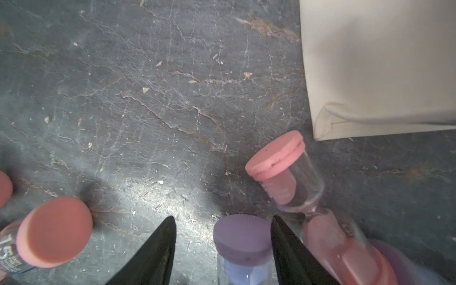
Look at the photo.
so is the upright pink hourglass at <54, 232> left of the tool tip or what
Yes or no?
Yes

